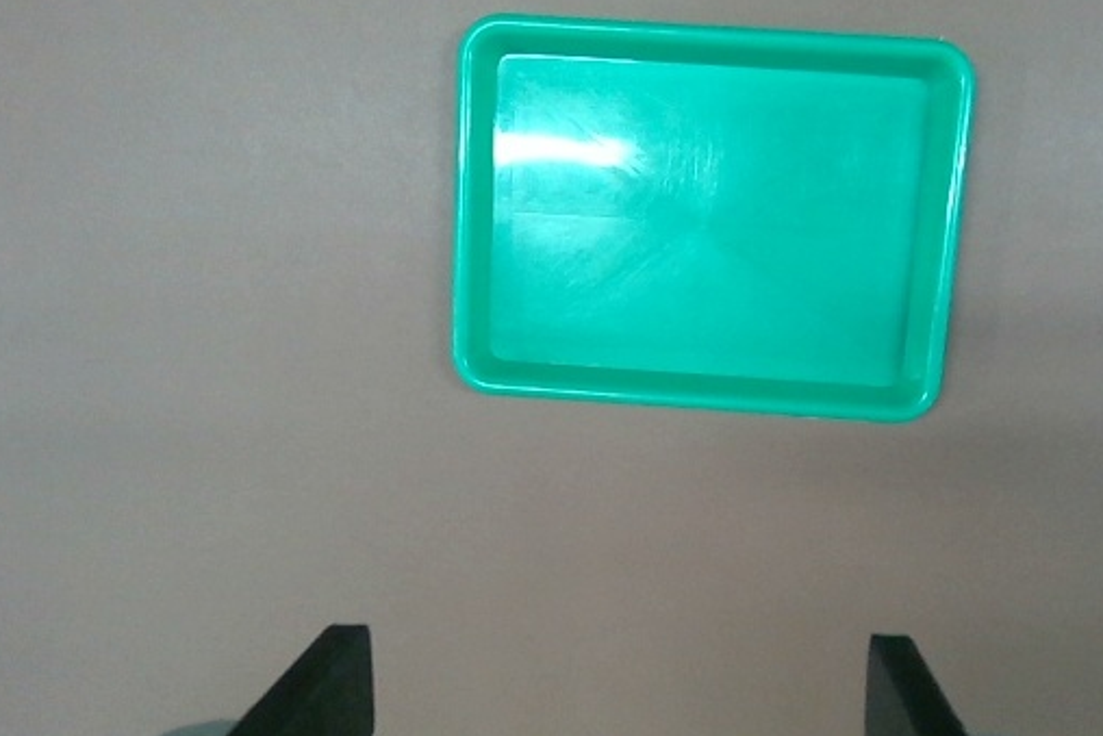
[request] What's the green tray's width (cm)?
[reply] 33.6
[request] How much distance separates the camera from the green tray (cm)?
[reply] 58.5
